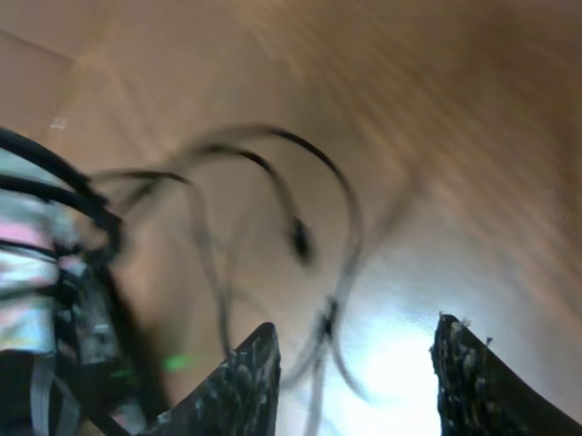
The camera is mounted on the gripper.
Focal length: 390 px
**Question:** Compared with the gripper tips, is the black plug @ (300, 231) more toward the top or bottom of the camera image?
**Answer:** top

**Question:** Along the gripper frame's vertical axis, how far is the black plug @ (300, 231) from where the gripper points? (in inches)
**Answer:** down by 3.9 in

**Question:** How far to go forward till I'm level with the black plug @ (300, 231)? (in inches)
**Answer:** roughly 10.4 in

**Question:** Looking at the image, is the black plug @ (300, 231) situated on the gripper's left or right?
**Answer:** left

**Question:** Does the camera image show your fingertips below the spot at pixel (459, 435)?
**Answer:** no

